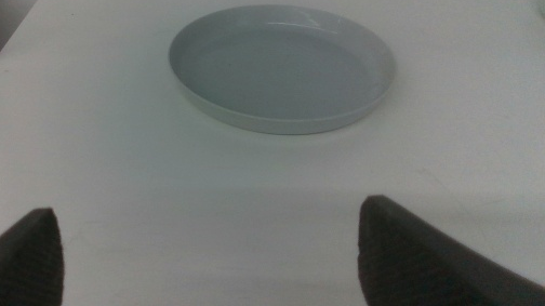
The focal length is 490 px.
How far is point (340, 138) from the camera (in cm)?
34.6
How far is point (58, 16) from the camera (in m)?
0.511
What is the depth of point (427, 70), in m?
0.418
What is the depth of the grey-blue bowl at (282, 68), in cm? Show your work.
Real size ≈ 18.1 cm
Edges: (172, 69), (395, 69)
Size in the image = 395 − 172 = 223 px
Distance = focal length × real size ÷ size in the image = 490 × 18.1 ÷ 223 = 39.8 cm
